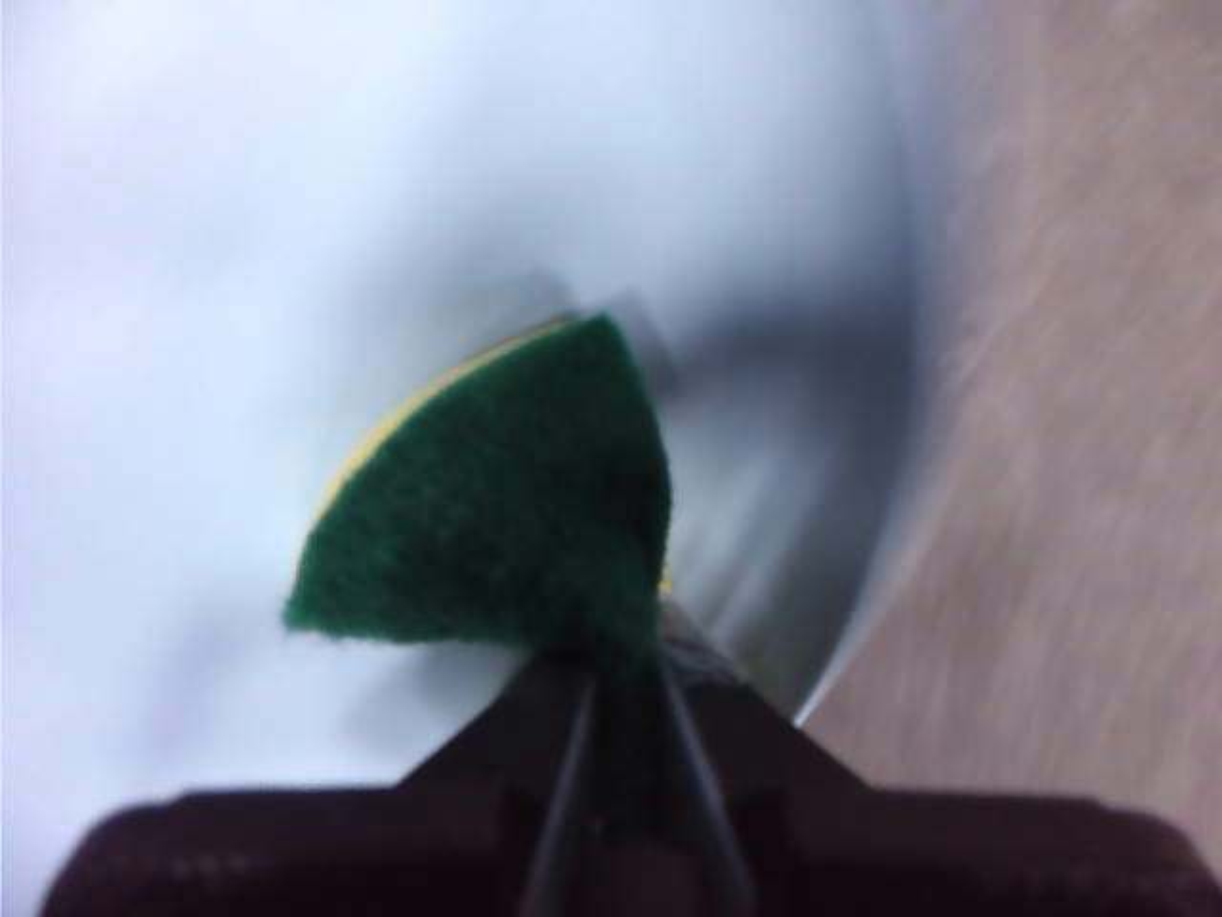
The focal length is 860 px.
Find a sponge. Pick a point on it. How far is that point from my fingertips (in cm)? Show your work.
Where the fingertips would meet: at (625, 622), depth ≈ 13.4 cm
Sponge: at (499, 514), depth ≈ 12.9 cm
Ahead = object depth − fingertip depth = 12.9 − 13.4 = -0.5 cm
Right of the fingertips ≈ -1.9 cm
Down from the fingertips ≈ -1.7 cm
Total distance = √(ahead² + right² + down²) = √((-0.5)² + (-1.9)² + (-1.7)²) = 2.6 cm
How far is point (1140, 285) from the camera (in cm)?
27.7
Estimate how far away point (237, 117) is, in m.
0.193
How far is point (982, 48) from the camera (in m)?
0.266
